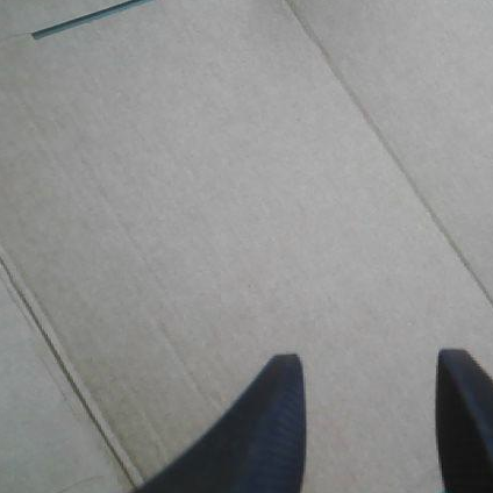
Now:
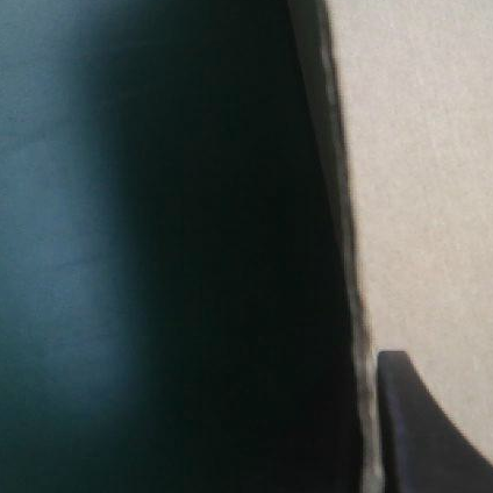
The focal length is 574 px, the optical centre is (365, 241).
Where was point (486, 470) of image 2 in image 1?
on the gripper
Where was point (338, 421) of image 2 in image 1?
on the gripper
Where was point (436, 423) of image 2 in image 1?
on the gripper
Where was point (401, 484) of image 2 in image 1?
on the gripper
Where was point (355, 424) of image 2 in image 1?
on the gripper
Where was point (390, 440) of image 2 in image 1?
on the gripper
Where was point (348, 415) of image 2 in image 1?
on the gripper
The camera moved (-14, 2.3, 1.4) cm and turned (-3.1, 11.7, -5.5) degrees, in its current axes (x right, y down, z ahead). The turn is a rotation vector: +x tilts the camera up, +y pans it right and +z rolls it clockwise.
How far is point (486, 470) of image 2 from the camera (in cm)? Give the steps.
Same point in image 1: it moves with the camera, so can't triangulate
Estimated depth ≈ 7.5 cm
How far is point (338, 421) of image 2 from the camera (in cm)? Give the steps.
Same point in image 1: it moves with the camera, so can't triangulate
Estimated depth ≈ 8.8 cm
